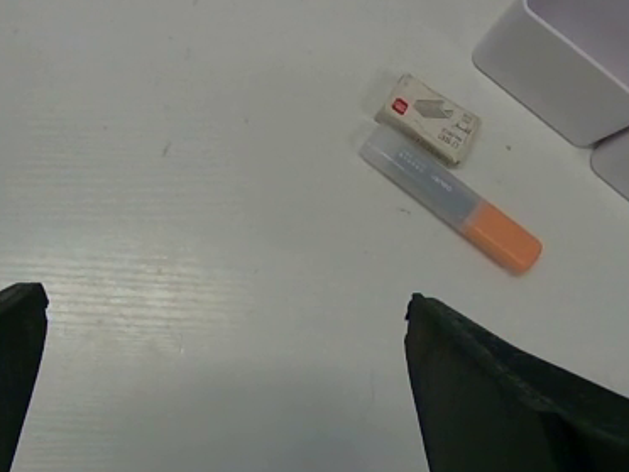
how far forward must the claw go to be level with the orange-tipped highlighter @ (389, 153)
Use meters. 0.195 m from the fingertips.
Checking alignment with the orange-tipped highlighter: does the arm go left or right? The answer is right.
